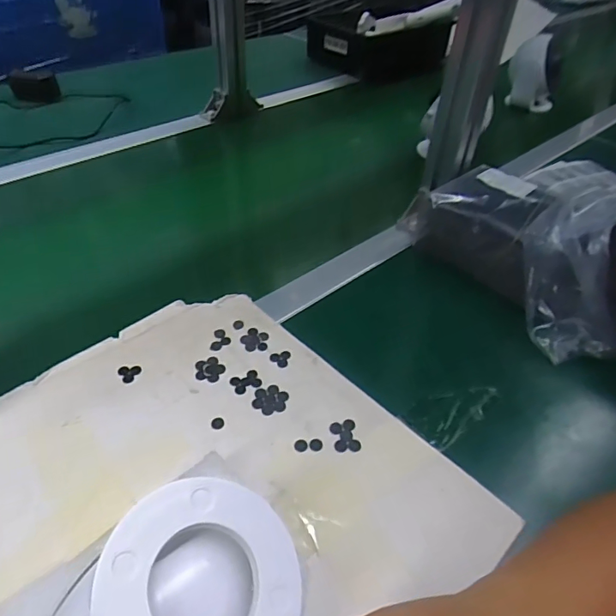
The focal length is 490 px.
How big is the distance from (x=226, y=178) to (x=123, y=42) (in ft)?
1.725

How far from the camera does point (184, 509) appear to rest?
211mm

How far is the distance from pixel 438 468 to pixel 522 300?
0.655 feet

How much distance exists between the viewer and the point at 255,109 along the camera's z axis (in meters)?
0.890

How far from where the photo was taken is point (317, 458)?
373mm

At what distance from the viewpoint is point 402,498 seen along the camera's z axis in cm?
35.6

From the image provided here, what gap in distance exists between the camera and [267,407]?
0.405m

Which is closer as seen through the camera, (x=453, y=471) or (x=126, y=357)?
(x=453, y=471)

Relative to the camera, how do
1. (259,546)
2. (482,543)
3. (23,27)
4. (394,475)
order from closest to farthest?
(259,546) → (482,543) → (394,475) → (23,27)

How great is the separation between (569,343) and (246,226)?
30.40 inches

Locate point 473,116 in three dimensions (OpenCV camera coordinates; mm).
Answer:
(184, -214, 542)

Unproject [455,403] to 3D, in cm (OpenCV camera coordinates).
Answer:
(12.6, 8.2, 41.5)

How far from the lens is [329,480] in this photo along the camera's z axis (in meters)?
0.360

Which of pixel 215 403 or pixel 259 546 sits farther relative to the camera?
pixel 215 403

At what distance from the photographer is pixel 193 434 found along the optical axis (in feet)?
1.254

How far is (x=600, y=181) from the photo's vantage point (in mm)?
771

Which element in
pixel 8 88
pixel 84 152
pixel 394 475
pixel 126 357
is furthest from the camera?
pixel 8 88

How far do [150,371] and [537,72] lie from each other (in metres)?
0.900

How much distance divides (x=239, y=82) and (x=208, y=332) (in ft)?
1.833

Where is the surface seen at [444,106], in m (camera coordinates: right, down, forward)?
(0.155, -0.228, 0.551)

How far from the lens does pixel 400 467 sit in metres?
0.375

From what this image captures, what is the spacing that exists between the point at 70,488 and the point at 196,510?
17.9cm

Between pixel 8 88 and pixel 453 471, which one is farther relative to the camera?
pixel 8 88
